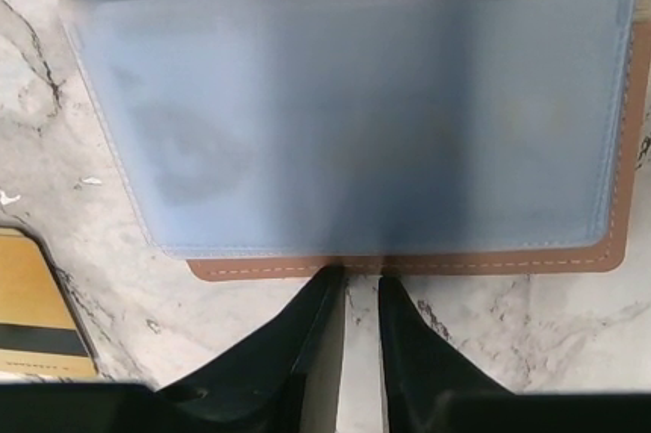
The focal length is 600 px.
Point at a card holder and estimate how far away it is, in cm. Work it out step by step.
Position in the image: (417, 108)
Endpoints: (82, 69), (648, 55)
Span in the image = √((648 − 82)² + (69 − 55)²) = 566 px
Physical span ≈ 10.3 cm
Distance = focal length × physical span ÷ span in the image = 600 × 10.3 ÷ 566 = 10.9 cm
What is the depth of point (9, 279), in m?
0.16
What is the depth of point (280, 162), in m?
0.11
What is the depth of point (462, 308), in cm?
15.3
